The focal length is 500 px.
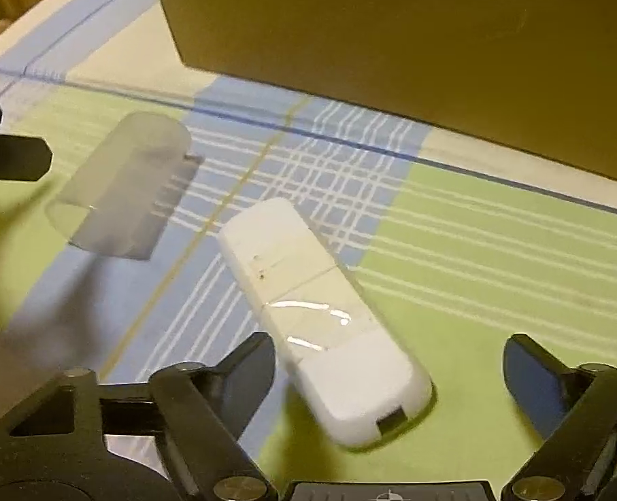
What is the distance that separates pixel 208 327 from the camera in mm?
202

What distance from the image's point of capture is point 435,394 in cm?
16.9

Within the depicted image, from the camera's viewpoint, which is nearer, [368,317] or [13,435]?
[13,435]

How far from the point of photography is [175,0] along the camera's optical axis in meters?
0.275

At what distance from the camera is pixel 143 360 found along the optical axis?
0.197 meters

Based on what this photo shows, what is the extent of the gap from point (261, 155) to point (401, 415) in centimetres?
15.5

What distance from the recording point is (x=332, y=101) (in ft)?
0.900

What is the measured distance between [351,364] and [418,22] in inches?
5.72

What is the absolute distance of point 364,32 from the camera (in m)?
0.223

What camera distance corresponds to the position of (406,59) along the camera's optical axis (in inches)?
8.74

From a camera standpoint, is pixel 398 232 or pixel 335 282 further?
pixel 398 232

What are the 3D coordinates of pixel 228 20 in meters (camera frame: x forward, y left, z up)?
(0.266, 0.049, 0.129)

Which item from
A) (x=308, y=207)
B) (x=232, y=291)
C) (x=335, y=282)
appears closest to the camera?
(x=335, y=282)

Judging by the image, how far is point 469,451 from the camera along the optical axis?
0.154m

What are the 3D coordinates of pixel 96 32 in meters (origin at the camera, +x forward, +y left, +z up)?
(0.396, 0.195, 0.187)

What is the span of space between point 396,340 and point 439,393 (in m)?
0.025

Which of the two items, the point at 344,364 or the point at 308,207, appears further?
the point at 308,207

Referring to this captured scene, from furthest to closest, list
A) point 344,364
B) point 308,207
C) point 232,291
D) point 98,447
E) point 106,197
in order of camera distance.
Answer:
point 106,197, point 308,207, point 232,291, point 344,364, point 98,447

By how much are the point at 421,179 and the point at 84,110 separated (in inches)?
9.35

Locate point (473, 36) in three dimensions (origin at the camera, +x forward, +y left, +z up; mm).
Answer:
(191, -67, 90)

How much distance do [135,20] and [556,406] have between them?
429 mm

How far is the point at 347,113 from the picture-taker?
0.266 meters

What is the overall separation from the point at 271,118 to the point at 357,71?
0.184 ft
